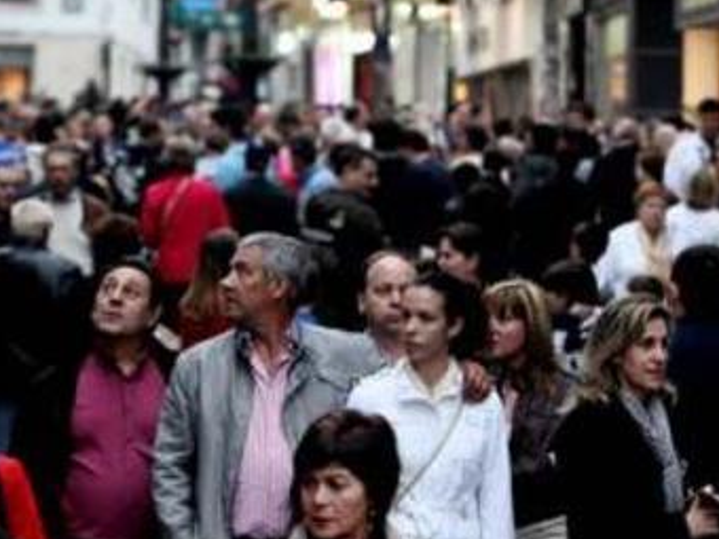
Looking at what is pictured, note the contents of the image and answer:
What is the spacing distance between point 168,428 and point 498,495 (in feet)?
3.30

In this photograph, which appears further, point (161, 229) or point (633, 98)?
point (633, 98)

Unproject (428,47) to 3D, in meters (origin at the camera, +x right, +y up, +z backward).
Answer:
(1.00, 3.25, -66.96)

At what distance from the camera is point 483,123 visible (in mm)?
38122

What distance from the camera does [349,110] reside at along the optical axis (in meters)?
47.3

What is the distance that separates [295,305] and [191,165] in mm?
12578

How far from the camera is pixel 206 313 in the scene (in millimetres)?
14780

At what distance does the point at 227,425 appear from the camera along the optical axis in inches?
495

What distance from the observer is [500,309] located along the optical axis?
13269 mm

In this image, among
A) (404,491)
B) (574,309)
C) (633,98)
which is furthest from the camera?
(633,98)

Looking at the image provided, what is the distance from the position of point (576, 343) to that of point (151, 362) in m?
4.56

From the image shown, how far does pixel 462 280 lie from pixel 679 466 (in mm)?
813

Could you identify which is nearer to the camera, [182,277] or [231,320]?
[231,320]

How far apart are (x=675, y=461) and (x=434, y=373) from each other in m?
0.70

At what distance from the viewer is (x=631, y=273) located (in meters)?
23.4

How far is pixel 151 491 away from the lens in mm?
12722

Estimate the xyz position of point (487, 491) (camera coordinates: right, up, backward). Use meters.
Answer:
(0.34, -0.59, -12.17)

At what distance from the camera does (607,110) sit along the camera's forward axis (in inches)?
1872

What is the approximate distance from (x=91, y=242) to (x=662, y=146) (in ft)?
21.6

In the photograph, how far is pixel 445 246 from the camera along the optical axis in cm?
1869

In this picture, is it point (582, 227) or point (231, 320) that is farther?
point (582, 227)

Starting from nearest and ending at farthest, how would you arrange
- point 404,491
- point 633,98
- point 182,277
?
point 404,491 < point 182,277 < point 633,98

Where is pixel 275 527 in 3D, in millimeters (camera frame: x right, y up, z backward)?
(-230, -710, -12547)
